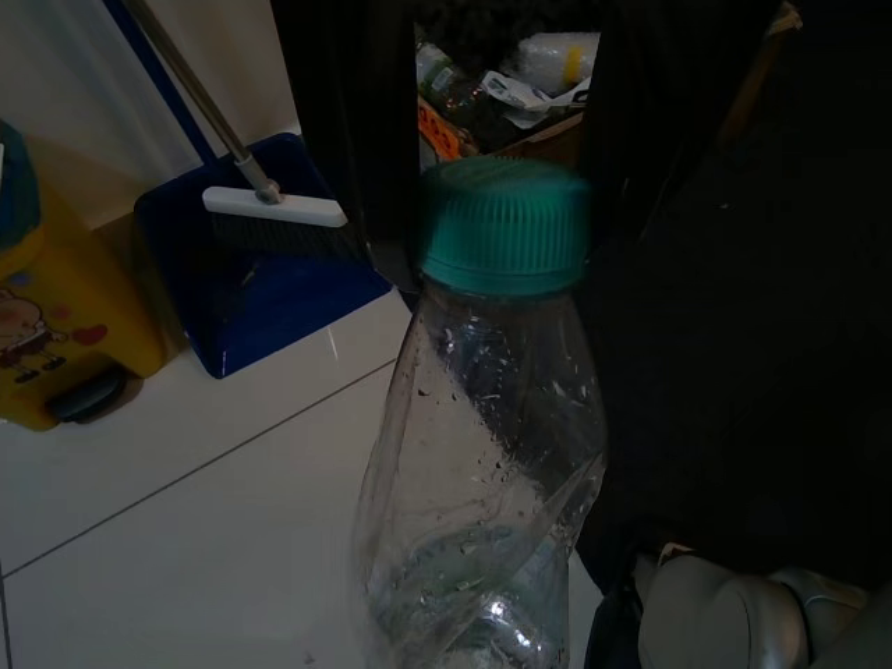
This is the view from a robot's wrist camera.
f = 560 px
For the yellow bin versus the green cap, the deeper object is the yellow bin.
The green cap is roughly 26 mm across.
